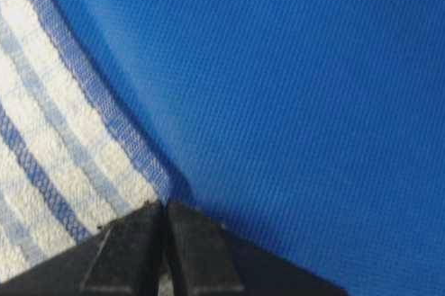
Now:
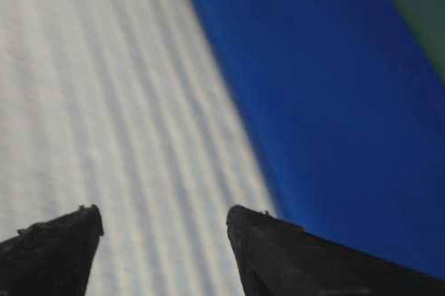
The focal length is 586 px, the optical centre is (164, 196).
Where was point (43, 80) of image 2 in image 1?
out of view
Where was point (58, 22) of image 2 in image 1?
out of view
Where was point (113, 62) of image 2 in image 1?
out of view
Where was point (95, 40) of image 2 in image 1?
out of view
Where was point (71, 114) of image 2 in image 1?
out of view
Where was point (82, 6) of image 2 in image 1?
out of view
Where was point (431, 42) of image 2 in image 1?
out of view
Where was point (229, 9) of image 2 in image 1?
out of view
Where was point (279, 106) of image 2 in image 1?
out of view
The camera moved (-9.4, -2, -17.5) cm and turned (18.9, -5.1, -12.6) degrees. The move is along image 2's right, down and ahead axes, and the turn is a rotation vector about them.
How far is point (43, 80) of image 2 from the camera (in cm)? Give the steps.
Same point in image 1: out of view, so can't triangulate
Estimated depth ≈ 42.3 cm
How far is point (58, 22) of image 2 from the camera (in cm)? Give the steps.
Same point in image 1: out of view, so can't triangulate
Estimated depth ≈ 45.0 cm
